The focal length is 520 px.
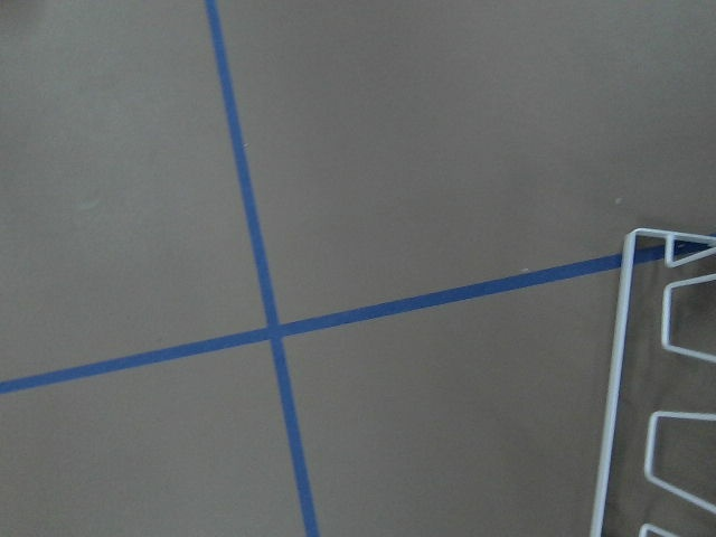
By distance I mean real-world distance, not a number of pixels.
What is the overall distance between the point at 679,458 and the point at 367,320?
236mm

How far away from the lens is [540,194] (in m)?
0.395

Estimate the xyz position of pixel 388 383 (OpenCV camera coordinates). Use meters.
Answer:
(0.023, 0.086, 0.396)

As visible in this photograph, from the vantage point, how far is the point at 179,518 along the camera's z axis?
1.344ft

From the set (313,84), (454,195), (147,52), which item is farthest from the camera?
(147,52)

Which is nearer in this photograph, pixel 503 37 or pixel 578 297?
pixel 578 297

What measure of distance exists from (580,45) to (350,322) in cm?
28.1

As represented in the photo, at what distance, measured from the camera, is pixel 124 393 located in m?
0.429

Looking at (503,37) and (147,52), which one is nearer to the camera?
(503,37)

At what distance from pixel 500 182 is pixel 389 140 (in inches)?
3.70

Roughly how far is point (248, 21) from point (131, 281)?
247mm

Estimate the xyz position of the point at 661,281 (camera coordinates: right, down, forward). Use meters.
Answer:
(0.217, 0.008, 0.371)

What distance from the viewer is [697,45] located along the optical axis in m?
0.391

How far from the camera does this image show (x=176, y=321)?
42.9 cm

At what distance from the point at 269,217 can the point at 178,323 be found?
0.115 metres

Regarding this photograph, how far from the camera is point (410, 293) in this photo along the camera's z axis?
1.316 feet

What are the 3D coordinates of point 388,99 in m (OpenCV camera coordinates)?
(0.025, -0.140, 0.424)

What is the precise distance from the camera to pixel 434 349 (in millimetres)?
393

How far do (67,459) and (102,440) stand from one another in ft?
0.116

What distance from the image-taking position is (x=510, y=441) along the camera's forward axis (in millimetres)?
377

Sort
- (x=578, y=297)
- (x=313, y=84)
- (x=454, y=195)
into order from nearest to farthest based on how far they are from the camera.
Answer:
(x=578, y=297) → (x=454, y=195) → (x=313, y=84)

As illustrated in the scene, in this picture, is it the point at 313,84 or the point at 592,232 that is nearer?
the point at 592,232

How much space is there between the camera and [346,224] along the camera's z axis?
0.416 metres
